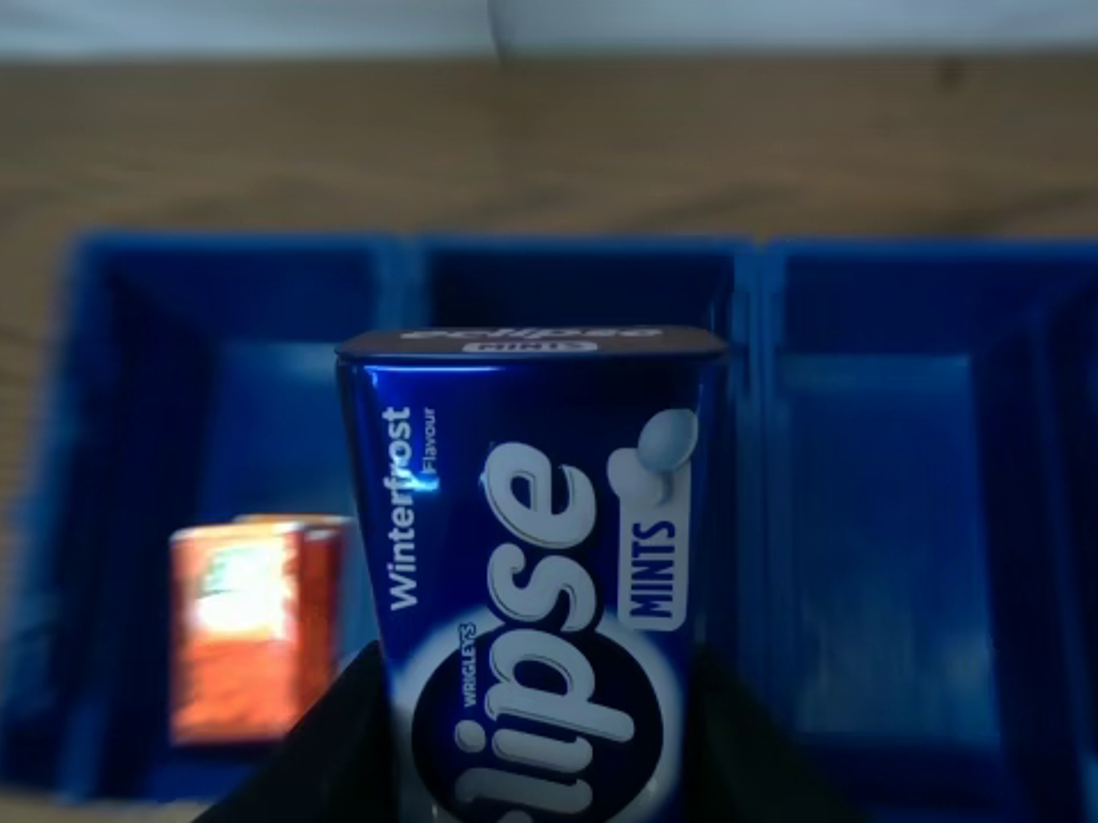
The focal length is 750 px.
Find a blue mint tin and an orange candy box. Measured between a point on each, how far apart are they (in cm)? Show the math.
Blue mint tin: pixel (524, 549), depth ≈ 7.4 cm
Orange candy box: pixel (250, 629), depth ≈ 22.6 cm
Difference in the image plane ≈ 10.3 cm
Depth difference = 22.6 - 7.4 = 15.2 cm
Distance = sqrt(difference in the image plane^2 + depth difference^2) = sqrt(10.3^2 + 15.2^2) = 18.4 cm
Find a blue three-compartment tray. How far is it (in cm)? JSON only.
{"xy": [927, 298], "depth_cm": 23.0}
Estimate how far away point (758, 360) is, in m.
0.202
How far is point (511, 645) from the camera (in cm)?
7.5
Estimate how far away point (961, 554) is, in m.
0.261
